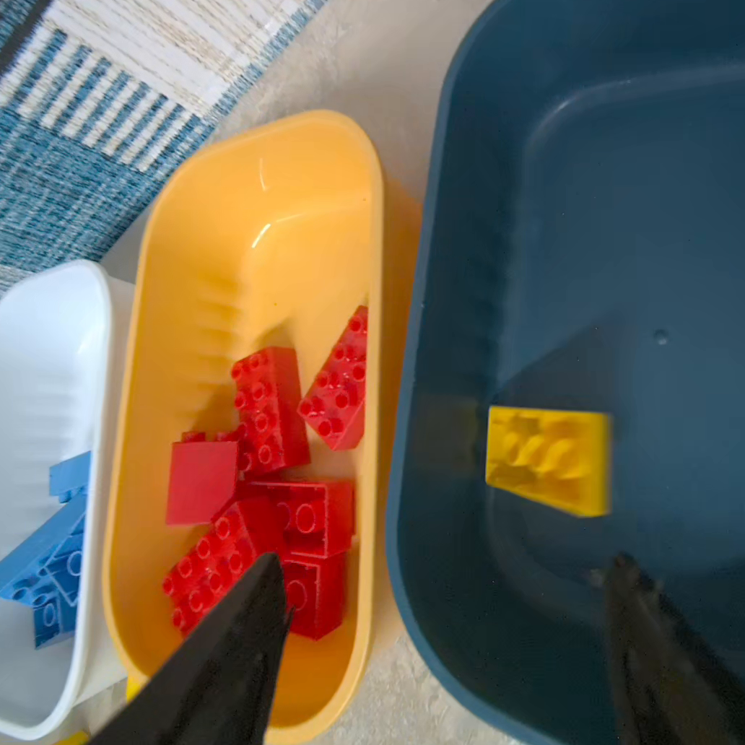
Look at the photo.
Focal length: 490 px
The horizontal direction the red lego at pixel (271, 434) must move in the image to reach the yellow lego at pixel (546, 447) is right.
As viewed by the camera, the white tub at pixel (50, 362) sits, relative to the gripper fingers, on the left.
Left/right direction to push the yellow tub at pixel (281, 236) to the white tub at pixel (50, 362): left.
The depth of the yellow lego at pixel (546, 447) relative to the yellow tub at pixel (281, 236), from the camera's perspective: closer.
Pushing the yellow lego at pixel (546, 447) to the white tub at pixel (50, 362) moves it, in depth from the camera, farther
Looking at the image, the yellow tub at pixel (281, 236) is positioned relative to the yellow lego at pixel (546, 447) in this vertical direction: up.
